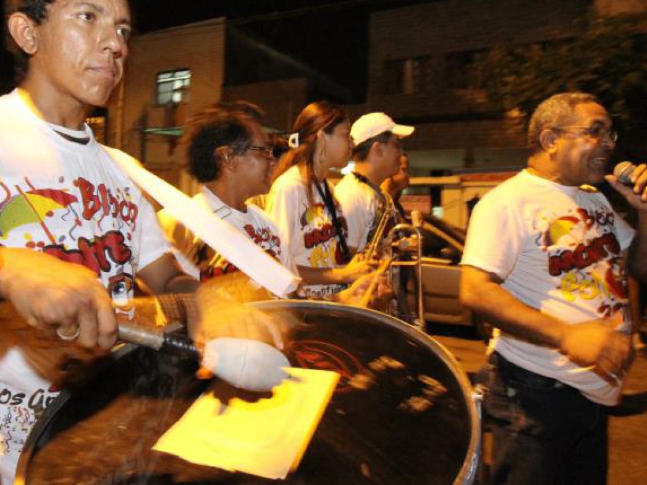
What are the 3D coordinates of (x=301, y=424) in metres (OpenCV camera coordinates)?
(-0.04, 0.34, 1.30)

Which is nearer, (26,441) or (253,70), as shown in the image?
(26,441)

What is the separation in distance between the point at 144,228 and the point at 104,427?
652mm

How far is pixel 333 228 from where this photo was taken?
4.02 metres

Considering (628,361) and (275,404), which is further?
(628,361)

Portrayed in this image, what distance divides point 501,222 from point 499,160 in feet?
56.6

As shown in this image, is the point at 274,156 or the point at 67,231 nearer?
the point at 67,231

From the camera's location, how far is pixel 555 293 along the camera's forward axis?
272 cm

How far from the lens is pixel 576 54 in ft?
33.2

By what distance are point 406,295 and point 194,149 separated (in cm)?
241

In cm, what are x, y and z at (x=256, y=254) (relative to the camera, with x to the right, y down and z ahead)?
(-17, 3, 166)

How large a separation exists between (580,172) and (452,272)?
6554mm

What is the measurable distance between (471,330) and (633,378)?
266 cm

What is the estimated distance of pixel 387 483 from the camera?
1223mm

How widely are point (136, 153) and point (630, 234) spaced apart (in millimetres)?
24453

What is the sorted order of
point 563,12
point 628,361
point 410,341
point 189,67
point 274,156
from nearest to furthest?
point 410,341 → point 628,361 → point 274,156 → point 563,12 → point 189,67

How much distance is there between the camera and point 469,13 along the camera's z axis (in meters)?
19.0

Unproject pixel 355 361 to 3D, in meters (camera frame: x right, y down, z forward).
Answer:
(0.07, 0.27, 1.54)

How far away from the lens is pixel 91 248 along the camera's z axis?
1536 mm

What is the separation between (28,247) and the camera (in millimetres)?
1432

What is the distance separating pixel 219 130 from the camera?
11.4 feet

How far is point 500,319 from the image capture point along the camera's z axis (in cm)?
251

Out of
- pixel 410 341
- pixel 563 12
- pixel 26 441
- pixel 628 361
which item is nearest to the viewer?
pixel 26 441
